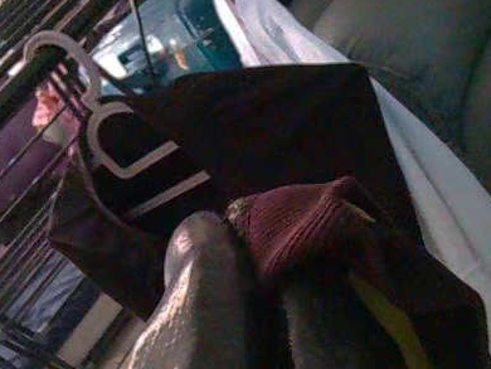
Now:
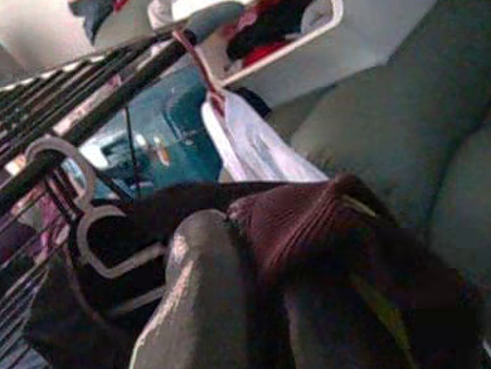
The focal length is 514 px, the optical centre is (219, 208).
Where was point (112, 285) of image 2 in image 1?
[129, 185]
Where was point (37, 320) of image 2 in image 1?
[58, 224]
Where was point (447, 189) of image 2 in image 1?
[484, 70]
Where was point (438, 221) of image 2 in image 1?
[474, 105]
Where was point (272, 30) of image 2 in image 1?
out of view
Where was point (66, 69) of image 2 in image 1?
out of view
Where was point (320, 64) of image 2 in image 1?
out of view
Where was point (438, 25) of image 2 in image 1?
out of view
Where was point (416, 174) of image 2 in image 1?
[449, 55]
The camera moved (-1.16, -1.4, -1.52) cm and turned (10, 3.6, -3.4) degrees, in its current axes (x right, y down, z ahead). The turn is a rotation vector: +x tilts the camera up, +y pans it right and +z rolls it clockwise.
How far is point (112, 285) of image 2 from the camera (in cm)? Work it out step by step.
In image 1: (129, 185)
Lens distortion: small
Without the rotation = (129, 185) rotated by (-10, -3.6, 3.4) degrees = (93, 269)
Disparity in x = 93 - 112 = -19 px
Pixels from centre = 93 - 219 = -126 px
Depth = (focal length * move right - pixels from centre * move ahead) / disparity = (514 * (-1.16) - (-126) * (-1.52)) / (-19) = (-596.24 - 191.52) / (-19) = -787.76 / (-19) = 41.5 cm
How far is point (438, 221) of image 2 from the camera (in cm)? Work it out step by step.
In image 1: (474, 105)
Lens distortion: small
Without the rotation = (474, 105) rotated by (-10, -3.6, 3.4) degrees = (434, 211)
Disparity in y = 211 - 221 = -10 px
Pixels from centre = 211 - 208 = 3 px
Depth = (focal length * move down - pixels from centre * move ahead) / disparity = (514 * (-1.4) - 3 * (-1.52)) / (-10) = (-719.6 - (-4.56)) / (-10) = -715.04 / (-10) = 71.5 cm
